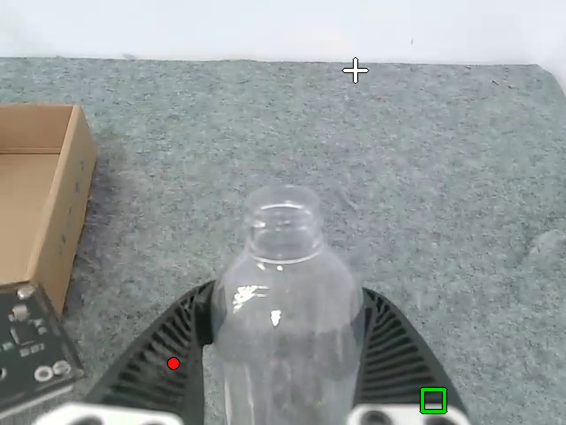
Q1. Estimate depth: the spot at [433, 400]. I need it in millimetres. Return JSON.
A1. {"estimate_mm": 79}

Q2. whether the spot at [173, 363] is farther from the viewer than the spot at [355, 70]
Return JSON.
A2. {"estimate": false}

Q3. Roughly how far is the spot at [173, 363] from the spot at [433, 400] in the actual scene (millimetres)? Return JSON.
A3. {"estimate_mm": 57}

